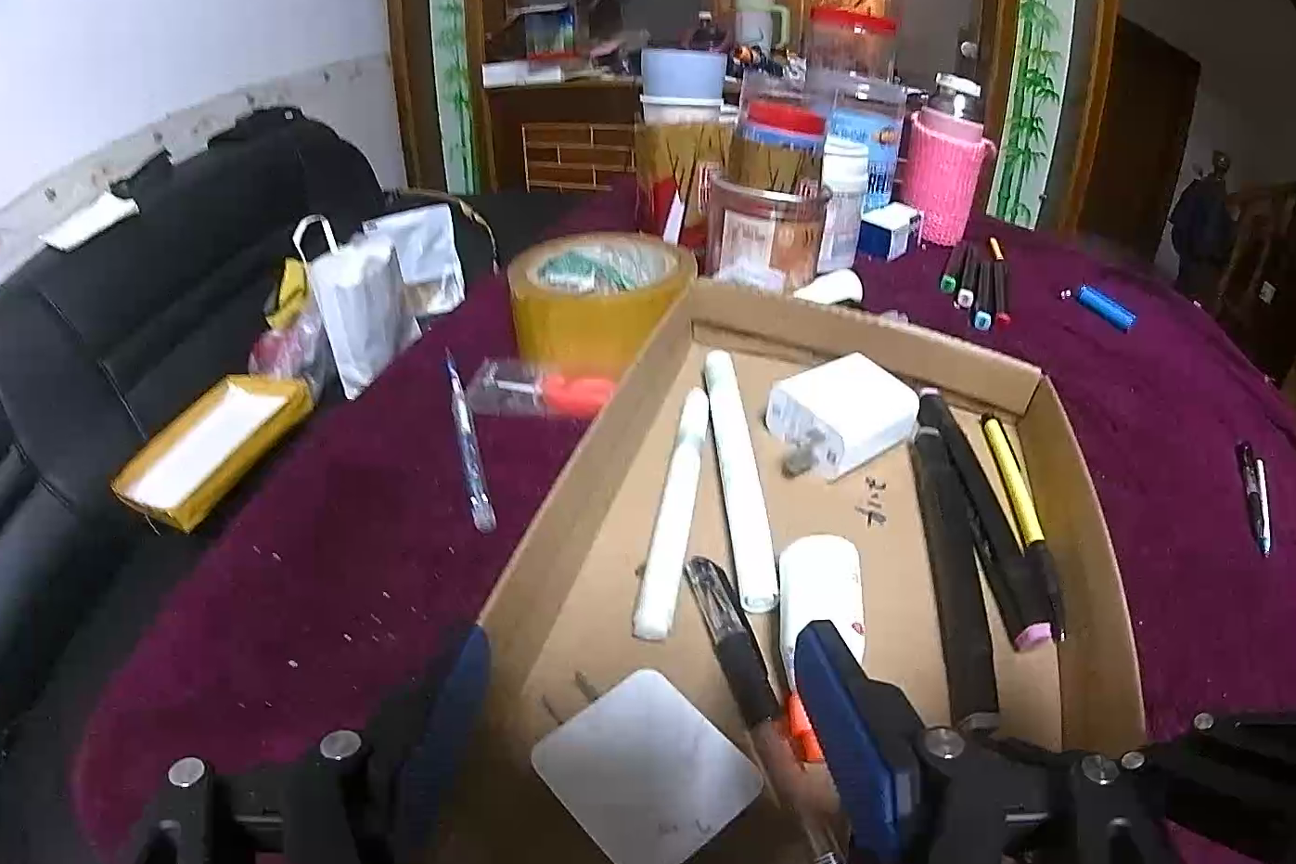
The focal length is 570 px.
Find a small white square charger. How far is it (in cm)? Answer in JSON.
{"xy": [648, 773], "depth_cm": 13.4}
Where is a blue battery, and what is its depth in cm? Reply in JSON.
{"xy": [1107, 309], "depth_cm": 42.2}
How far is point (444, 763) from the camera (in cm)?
8.2
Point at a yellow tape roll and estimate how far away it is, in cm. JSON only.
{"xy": [601, 300], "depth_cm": 27.6}
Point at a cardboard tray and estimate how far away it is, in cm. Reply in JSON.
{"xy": [1102, 560], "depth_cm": 16.8}
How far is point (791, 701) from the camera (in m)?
0.160
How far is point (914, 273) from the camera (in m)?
0.442
